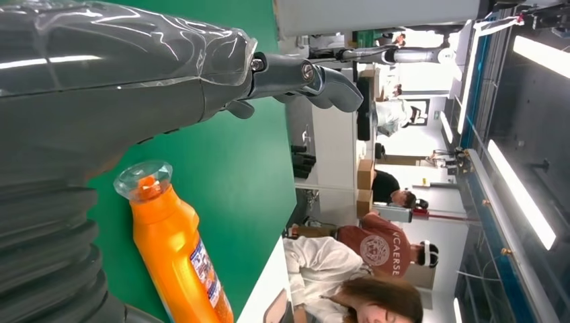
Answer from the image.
**Question:** In this picture, how far from the camera is the surface at 324,288? (Unit: centimeters)
**Answer:** 111.5 centimetres

**Question:** Can you tell how far the surface at 311,300 is from the camera? (Unit: centimeters)
**Answer:** 110.7 centimetres

